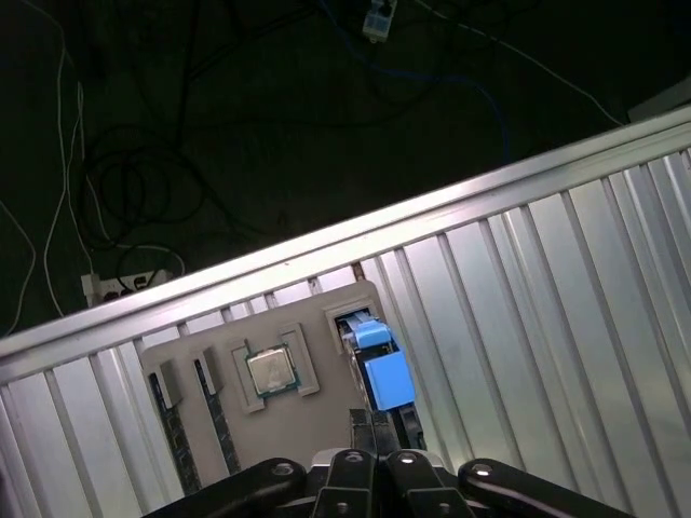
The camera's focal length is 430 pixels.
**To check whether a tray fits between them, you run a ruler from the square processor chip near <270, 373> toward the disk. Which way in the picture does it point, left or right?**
right

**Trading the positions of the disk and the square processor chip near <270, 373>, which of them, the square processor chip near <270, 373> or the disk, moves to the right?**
the square processor chip

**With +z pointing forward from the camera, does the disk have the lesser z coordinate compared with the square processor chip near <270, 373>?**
yes

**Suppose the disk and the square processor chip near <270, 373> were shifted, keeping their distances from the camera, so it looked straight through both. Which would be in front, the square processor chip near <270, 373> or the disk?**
the disk

